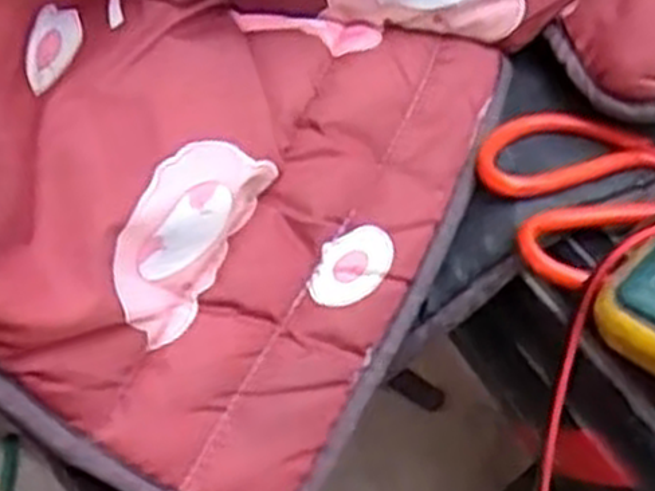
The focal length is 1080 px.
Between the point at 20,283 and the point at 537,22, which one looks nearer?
the point at 20,283

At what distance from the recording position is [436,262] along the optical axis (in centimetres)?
52.7

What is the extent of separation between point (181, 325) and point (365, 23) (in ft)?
0.579

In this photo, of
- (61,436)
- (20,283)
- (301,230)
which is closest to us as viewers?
(20,283)

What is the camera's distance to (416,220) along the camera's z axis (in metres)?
0.522

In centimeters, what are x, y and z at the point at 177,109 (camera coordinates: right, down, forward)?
(-6.5, -6.0, 48.1)

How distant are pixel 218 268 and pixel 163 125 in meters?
0.072

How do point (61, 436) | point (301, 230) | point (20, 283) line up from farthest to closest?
point (301, 230), point (61, 436), point (20, 283)

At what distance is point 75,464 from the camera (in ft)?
1.562

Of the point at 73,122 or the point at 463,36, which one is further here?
the point at 463,36

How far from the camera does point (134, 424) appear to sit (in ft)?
1.592

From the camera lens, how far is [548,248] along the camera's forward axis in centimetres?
51.4

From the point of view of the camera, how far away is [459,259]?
527 millimetres

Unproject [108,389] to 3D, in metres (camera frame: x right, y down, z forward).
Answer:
(-0.093, 0.062, 0.472)

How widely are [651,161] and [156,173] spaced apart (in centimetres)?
24.9

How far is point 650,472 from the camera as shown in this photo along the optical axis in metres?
0.455

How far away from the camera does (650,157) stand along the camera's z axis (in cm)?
53.8

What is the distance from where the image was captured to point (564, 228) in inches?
19.80

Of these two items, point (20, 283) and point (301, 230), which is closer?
point (20, 283)

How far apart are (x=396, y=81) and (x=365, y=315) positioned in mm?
119

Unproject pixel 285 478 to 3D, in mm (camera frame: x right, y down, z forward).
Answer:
(-19, 109, 508)

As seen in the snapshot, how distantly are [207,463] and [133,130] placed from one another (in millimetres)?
153

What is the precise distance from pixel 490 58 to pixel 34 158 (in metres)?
0.243
